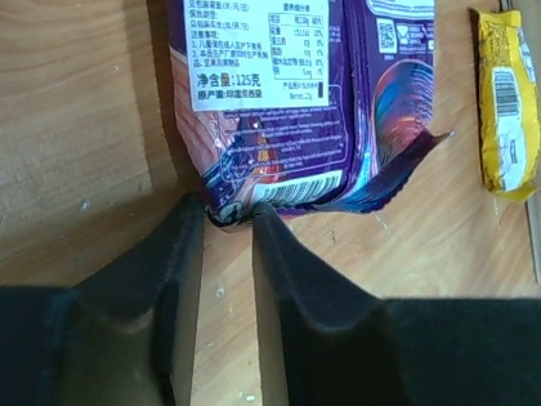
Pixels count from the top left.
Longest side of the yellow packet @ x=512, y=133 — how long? About 5.1 inches.
